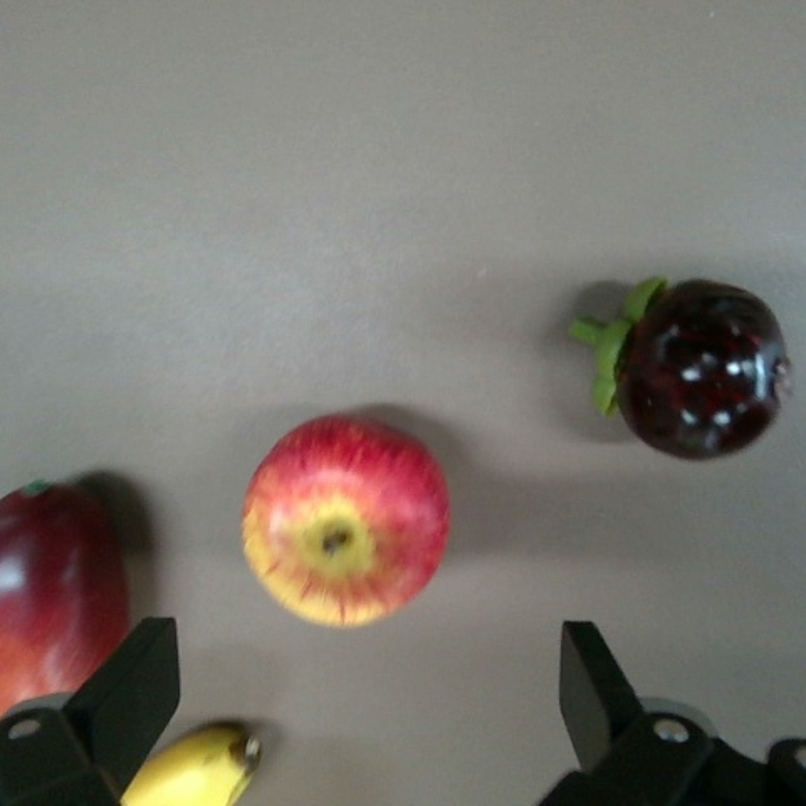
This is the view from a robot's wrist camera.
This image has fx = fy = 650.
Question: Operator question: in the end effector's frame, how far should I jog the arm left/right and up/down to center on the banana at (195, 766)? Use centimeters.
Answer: Left: 8.1 cm; down: 9.9 cm

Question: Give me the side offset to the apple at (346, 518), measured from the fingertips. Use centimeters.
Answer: Left: 1.1 cm

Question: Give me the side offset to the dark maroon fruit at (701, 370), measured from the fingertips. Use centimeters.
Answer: Right: 10.4 cm

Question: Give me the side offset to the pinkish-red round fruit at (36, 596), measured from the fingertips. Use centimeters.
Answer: Left: 12.9 cm

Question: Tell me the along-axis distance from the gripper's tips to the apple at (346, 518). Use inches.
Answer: Approx. 2.1 in

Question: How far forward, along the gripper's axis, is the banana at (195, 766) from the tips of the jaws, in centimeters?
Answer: Approx. 10.2 cm

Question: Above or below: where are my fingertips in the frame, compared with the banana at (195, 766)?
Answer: Above

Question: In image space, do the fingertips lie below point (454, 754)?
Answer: No

